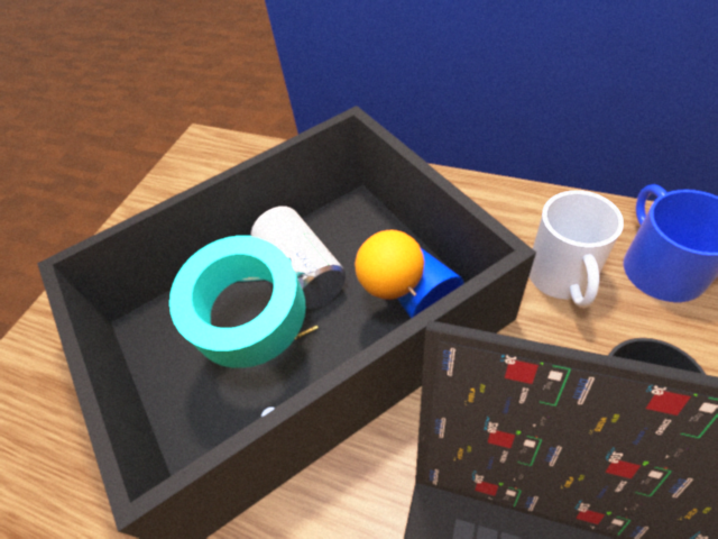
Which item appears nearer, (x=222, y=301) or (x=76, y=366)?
(x=76, y=366)

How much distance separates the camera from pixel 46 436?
20.18 inches

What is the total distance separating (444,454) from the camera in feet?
1.267

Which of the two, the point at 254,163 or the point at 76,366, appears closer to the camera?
the point at 76,366

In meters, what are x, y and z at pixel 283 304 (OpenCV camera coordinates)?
(-0.067, 0.031, 0.425)

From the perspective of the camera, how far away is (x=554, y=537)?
39.9cm

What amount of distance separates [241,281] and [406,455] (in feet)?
0.783

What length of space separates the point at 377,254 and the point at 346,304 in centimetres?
13.2

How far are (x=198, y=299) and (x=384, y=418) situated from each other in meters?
0.217

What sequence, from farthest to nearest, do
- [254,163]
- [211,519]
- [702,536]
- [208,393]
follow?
1. [254,163]
2. [208,393]
3. [211,519]
4. [702,536]

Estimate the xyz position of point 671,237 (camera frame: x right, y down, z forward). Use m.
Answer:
(0.367, -0.038, 0.566)

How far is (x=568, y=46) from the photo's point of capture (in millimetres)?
817

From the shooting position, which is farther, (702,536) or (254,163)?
(254,163)

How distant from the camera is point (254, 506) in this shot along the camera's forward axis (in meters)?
0.449

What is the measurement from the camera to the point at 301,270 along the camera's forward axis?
0.525 metres

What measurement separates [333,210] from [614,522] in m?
0.463

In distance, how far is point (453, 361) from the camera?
1.008 ft

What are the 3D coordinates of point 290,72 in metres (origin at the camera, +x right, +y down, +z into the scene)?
(-0.154, -0.438, 1.072)

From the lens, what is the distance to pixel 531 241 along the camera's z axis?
598 mm

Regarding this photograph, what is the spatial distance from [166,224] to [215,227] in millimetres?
61

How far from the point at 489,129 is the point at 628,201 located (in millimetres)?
438

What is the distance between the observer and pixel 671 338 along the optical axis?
504 mm

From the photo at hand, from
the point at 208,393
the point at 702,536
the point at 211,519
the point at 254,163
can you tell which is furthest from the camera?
the point at 254,163
